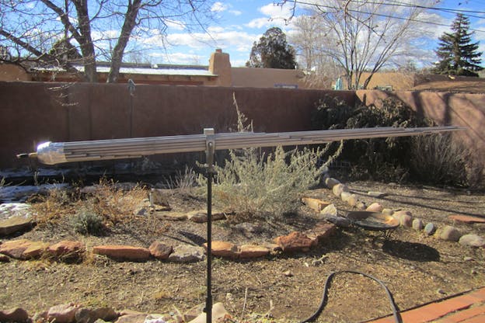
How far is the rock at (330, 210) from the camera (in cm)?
547.3
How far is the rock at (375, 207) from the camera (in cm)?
582.2
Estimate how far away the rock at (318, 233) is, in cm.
457.8
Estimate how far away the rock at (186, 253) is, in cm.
385.5
